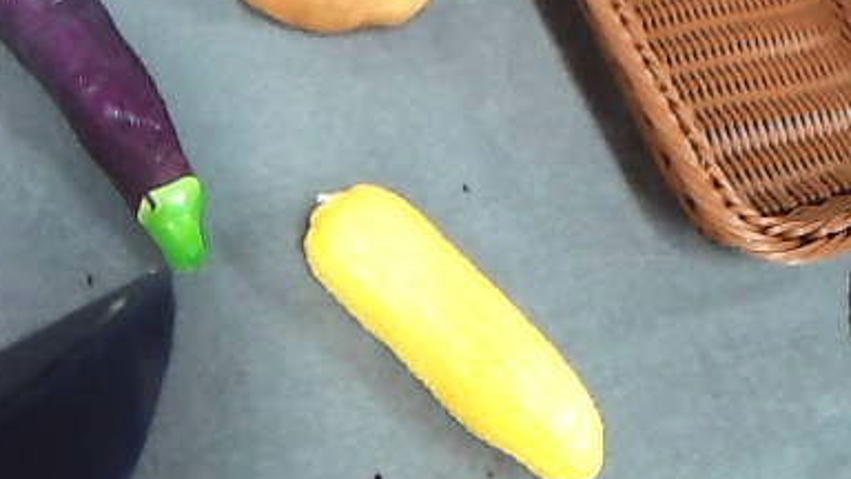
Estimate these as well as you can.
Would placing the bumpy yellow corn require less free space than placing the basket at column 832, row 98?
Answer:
yes
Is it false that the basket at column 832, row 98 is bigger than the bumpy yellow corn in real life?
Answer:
no
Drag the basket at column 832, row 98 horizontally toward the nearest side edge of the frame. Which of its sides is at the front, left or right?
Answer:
right
